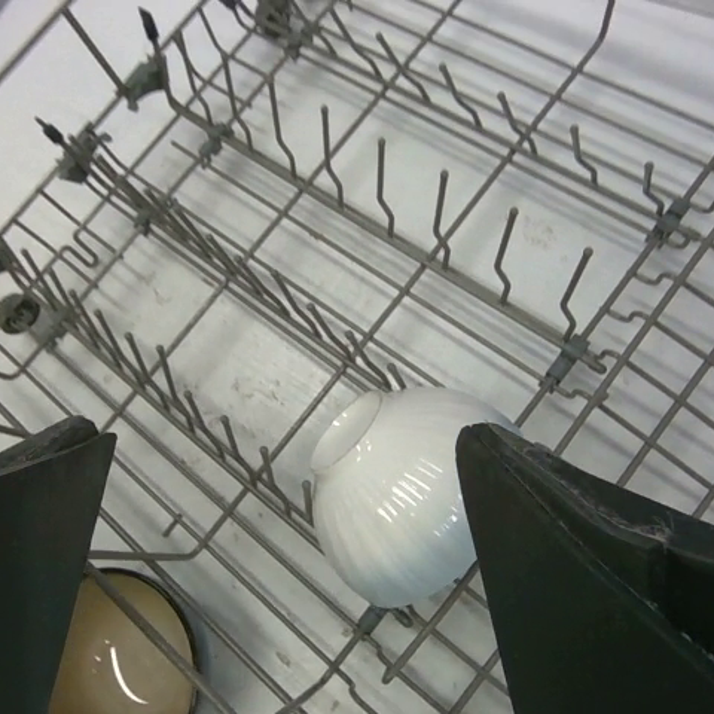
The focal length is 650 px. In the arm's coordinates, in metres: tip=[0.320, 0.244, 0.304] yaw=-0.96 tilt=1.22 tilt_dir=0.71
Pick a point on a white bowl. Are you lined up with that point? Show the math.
White bowl: pixel (391, 521)
Going straight down, the gripper lands at: (379, 504)
Offset right in the picture ≈ 0.006 m
Offset up in the picture ≈ -0.008 m
Picture right, in the arm's axes = (cos(yaw), sin(yaw)) = (cos(-0.96), sin(-0.96)) = (0.574, -0.819)
Picture up, in the arm's axes = (-sin(yaw), cos(yaw)) = (0.819, 0.574)
Move = offset right × picture right + offset up × picture up = 0.006 × (0.574, -0.819) + (-0.008) × (0.819, 0.574) = (-0.003, -0.010) m
Goal = tip + move = (0.320, 0.244) + (-0.003, -0.010) = (0.317, 0.234) m
Distance to move = √((-0.003)² + (-0.010)²) = 0.010 m
Lined up (within 0.02 m)? 0.010 < 0.02, so yes
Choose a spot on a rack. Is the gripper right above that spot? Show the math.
Rack: pixel (646, 271)
Going straight down, the gripper lands at: (379, 504)
Offset right in the picture ≈ 0.164 m
Offset up in the picture ≈ 0.155 m
Picture right, in the arm's axes = (cos(yaw), sin(yaw)) = (cos(-0.96), sin(-0.96)) = (0.574, -0.819)
Picture up, in the arm's axes = (-sin(yaw), cos(yaw)) = (0.819, 0.574)
Move = offset right × picture right + offset up × picture up = 0.164 × (0.574, -0.819) + 0.155 × (0.819, 0.574) = (0.221, -0.045) m
Goal = tip + move = (0.320, 0.244) + (0.221, -0.045) = (0.541, 0.199) m
Distance to move = √(0.221² + (-0.045)²) = 0.226 m
Lined up (within 0.02 m)? 0.226 ≥ 0.02, so no
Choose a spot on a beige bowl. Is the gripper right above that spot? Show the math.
Beige bowl: pixel (119, 677)
Going straight down, the gripper lands at: (379, 504)
Offset right in the picture ≈ -0.193 m
Offset up in the picture ≈ -0.094 m
Picture right, in the arm's axes = (cos(yaw), sin(yaw)) = (cos(-0.96), sin(-0.96)) = (0.574, -0.819)
Picture up, in the arm's axes = (-sin(yaw), cos(yaw)) = (0.819, 0.574)
Move = offset right × picture right + offset up × picture up = -0.193 × (0.574, -0.819) + (-0.094) × (0.819, 0.574) = (-0.188, 0.104) m
Goal = tip + move = (0.320, 0.244) + (-0.188, 0.104) = (0.132, 0.348) m
Distance to move = √((-0.188)² + 0.104²) = 0.215 m
Lined up (within 0.02 m)? 0.215 ≥ 0.02, so no
